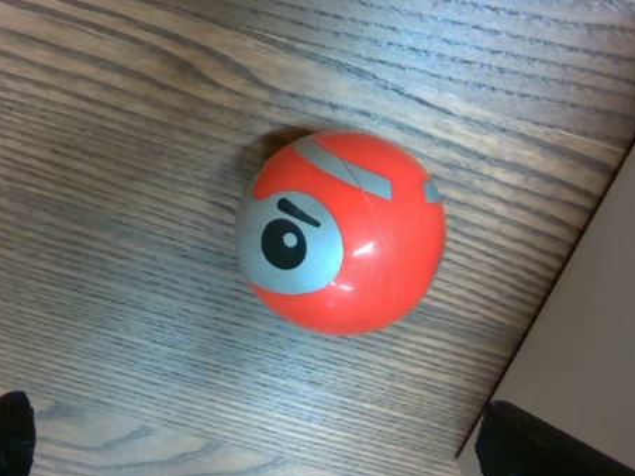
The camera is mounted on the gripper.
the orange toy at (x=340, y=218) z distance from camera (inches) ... 4.2
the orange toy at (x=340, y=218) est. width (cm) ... 5.3
